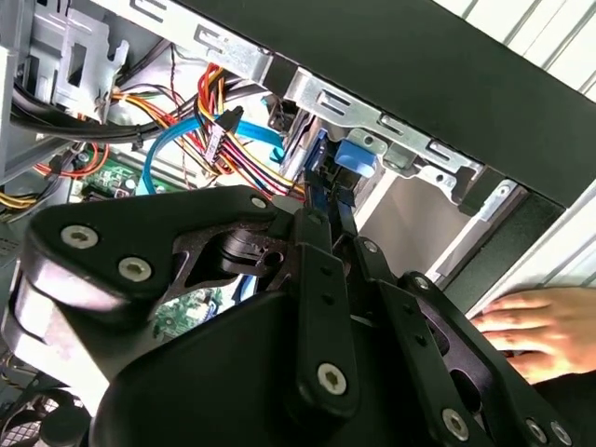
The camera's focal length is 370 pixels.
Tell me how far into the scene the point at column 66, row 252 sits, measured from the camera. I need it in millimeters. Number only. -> 65
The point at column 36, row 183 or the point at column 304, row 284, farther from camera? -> point at column 36, row 183
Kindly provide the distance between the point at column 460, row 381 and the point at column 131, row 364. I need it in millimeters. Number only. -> 84
